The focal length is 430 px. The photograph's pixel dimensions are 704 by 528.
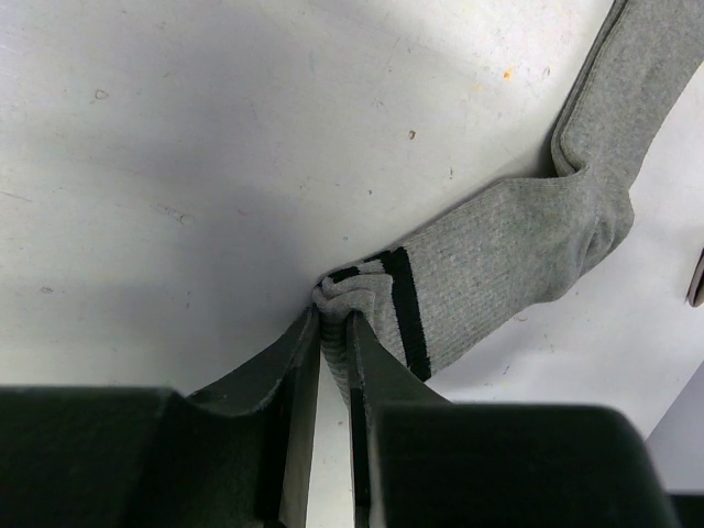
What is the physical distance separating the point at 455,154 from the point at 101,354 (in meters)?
0.129

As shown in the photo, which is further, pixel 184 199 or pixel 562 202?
pixel 562 202

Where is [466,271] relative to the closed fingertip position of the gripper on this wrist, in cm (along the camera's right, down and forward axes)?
(5.3, -1.6, 2.5)

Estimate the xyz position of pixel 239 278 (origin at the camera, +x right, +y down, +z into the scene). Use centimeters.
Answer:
(-3.4, 0.4, 13.0)

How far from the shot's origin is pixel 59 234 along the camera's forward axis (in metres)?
0.099

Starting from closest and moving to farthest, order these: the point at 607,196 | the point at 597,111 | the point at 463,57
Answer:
1. the point at 463,57
2. the point at 597,111
3. the point at 607,196

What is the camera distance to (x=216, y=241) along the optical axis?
0.121 metres

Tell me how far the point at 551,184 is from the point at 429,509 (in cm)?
16.7

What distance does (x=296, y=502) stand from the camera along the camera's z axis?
9.7 centimetres

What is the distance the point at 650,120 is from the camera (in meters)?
0.197

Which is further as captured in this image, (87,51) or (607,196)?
(607,196)

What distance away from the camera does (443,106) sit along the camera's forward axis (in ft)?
0.459

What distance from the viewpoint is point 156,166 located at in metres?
0.104

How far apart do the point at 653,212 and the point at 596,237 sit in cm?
9.2

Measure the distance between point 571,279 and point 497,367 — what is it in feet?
0.225

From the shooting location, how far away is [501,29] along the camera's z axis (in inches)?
5.41

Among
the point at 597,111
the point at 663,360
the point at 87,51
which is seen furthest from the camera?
the point at 663,360

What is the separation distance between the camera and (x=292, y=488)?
3.44 inches

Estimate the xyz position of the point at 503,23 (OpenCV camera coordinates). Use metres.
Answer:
(0.049, -0.078, 0.137)

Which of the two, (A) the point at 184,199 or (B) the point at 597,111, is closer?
(A) the point at 184,199

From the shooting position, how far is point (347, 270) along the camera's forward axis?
0.150m

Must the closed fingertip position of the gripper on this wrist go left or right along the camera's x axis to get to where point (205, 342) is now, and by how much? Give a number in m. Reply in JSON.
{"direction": "left", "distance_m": 0.040}

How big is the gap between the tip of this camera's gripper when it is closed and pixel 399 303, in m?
0.030

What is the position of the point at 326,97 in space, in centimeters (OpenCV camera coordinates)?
(-0.7, -4.6, 11.8)

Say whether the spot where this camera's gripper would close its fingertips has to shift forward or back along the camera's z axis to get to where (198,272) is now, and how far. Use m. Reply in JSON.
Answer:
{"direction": "back", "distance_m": 0.027}

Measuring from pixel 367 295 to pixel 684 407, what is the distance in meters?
0.651

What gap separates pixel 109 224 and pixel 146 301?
0.081 ft
